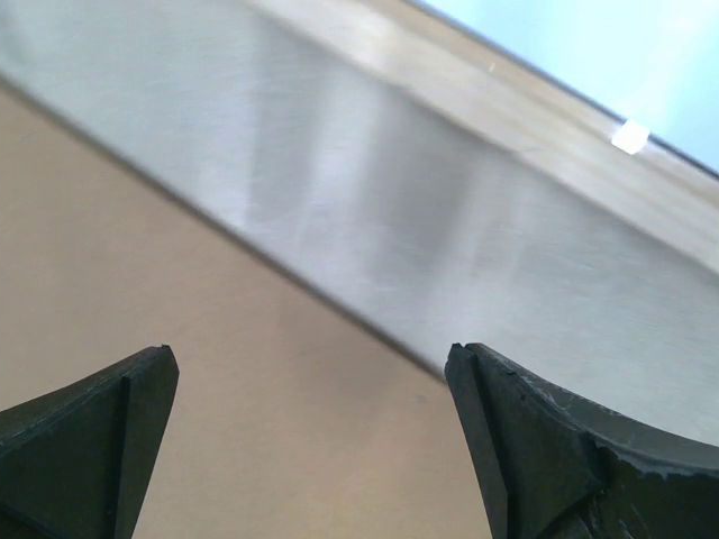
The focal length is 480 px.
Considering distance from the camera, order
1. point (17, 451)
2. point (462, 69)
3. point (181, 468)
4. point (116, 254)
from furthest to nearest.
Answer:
point (181, 468) > point (116, 254) > point (462, 69) > point (17, 451)

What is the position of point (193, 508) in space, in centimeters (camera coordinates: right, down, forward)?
(-9.5, 13.6, 26.9)

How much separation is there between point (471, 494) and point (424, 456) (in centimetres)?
3.0

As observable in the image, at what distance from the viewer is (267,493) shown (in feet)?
0.816

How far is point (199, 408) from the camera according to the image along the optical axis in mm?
231

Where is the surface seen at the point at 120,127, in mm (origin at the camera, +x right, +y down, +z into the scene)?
(-89, -53, 175)

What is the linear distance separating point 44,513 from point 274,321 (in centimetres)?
12.1

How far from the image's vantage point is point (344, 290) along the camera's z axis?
186 mm

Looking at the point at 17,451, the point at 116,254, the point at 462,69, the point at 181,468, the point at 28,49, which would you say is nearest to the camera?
the point at 17,451

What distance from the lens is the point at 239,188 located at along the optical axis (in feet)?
0.578

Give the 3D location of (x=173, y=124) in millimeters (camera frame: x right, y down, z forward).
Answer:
(-67, -52, 170)

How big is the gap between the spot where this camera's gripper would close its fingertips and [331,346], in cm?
5.1

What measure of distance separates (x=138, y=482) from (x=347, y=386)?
0.101 m

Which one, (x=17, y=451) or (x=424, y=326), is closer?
(x=17, y=451)

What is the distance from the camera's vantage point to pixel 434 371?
19.5 cm

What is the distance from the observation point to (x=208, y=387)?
22.3 centimetres

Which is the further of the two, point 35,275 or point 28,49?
point 35,275

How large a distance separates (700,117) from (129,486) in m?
0.180

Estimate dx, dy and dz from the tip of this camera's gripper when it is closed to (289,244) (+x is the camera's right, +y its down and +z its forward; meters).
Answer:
(-0.013, -0.036, 0.034)

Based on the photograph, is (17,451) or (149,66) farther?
(149,66)

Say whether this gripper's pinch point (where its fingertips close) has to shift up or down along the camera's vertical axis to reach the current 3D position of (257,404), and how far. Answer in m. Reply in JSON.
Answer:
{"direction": "down", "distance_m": 0.036}

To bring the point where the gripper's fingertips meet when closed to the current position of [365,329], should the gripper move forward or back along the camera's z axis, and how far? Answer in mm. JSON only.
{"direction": "forward", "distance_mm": 45}

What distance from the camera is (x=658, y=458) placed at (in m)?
0.065

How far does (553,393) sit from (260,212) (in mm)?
119

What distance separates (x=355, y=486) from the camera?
23.3cm

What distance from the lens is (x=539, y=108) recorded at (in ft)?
0.474

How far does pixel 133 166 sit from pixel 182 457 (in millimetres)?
155
